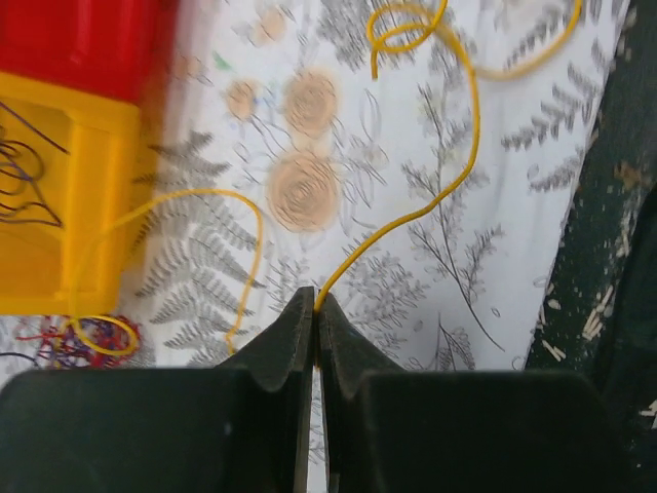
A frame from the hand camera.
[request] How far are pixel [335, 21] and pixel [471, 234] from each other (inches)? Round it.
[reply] 4 inches.
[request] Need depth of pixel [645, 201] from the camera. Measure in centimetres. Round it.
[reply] 15 centimetres.
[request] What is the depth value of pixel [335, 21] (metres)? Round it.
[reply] 0.18 metres.
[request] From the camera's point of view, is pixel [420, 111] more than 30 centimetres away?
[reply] No.
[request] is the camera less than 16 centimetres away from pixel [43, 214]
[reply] No.
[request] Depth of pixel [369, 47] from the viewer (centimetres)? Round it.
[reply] 17 centimetres.
